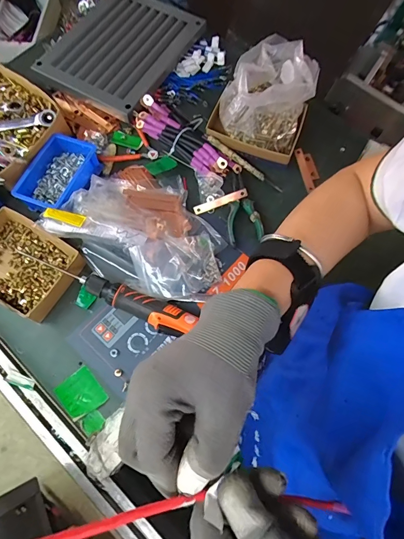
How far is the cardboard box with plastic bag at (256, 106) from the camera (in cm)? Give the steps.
Endpoints: (298, 40), (253, 155)
Actual span ~ 22.8 cm
Span in the image = sqrt((298 - 253)**2 + (155 - 40)**2) = 123 px
Focal length ~ 350 px
Distance = focal length * actual span / span in the image = 350 * 22.8 / 123 = 64.9 cm
